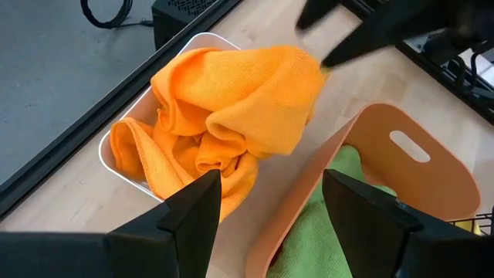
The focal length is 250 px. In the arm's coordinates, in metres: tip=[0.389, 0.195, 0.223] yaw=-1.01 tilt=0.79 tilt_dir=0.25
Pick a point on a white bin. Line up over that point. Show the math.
White bin: at (106, 153)
Going straight down, the gripper lands at: (203, 225)
Error right in the image: about -0.106 m
Error up in the image: about 0.055 m
Image right, in the arm's axes = (cos(yaw), sin(yaw)) = (cos(-1.01), sin(-1.01)) = (0.532, -0.847)
Image up, in the arm's axes = (-sin(yaw), cos(yaw)) = (0.847, 0.532)
Move = error right * image right + error up * image up = -0.106 * (0.532, -0.847) + 0.055 * (0.847, 0.532) = (-0.010, 0.119) m
Goal = tip + move = (0.389, 0.195) + (-0.010, 0.119) = (0.379, 0.314) m
Length of the move = sqrt((-0.010)^2 + 0.119^2) = 0.119 m
Already lined up (within 0.02 m)? 0.119 >= 0.02, so no
